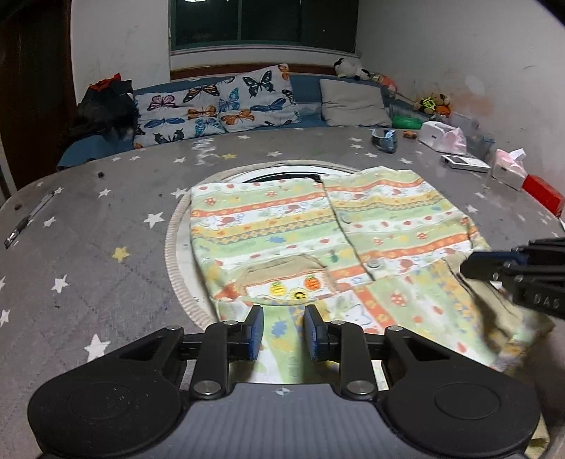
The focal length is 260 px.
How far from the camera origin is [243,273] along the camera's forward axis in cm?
21.2

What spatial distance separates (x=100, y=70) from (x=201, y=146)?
5.898ft

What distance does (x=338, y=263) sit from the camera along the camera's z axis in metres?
0.229

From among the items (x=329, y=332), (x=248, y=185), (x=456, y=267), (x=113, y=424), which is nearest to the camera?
(x=113, y=424)

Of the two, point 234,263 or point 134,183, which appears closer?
point 234,263

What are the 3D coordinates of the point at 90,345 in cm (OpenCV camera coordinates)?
(-14.7, 7.3, 14.9)

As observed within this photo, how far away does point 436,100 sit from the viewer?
164.9 centimetres

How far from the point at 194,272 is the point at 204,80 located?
181.8cm

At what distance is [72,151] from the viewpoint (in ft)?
3.040

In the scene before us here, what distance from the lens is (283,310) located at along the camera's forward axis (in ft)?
0.575

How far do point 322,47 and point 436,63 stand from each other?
1.307 metres

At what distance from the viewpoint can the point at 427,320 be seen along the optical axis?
0.158 meters

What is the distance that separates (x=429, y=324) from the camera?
0.156 metres

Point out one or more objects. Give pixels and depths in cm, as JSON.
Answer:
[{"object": "striped garment", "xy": [317, 240], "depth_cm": 25.4}]

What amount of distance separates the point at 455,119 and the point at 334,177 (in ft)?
5.657

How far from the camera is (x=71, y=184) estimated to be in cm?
34.7

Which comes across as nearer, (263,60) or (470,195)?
(470,195)

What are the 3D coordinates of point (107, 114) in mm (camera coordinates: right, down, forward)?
(-969, -735, 1059)
